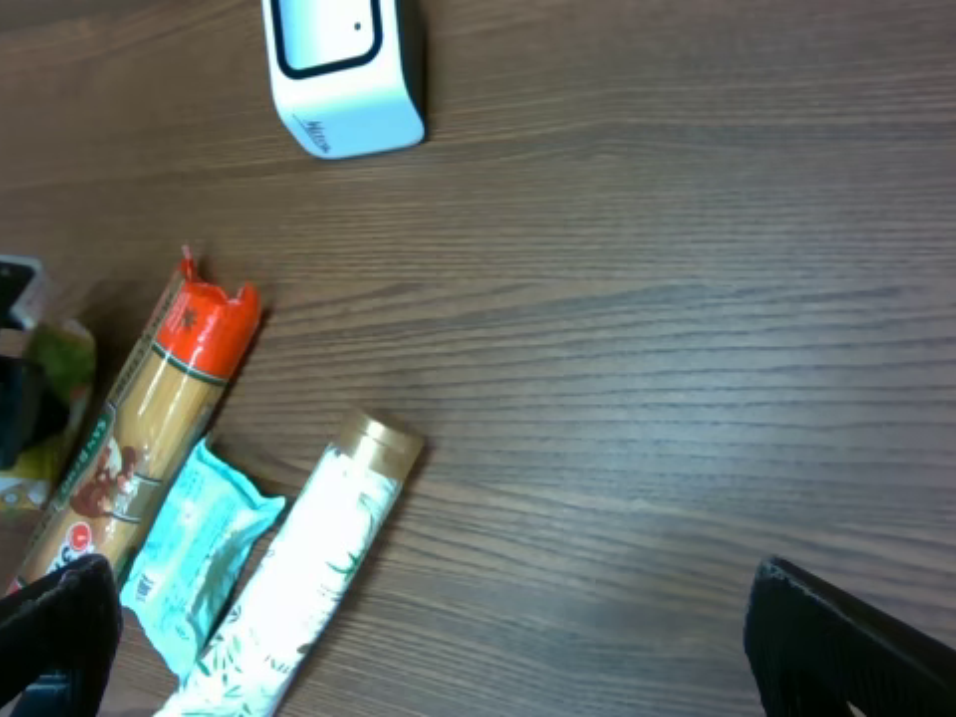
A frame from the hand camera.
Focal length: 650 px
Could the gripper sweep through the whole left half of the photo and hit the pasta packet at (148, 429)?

yes

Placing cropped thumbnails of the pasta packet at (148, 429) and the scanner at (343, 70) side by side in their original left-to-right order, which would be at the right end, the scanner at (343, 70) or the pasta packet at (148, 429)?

the scanner

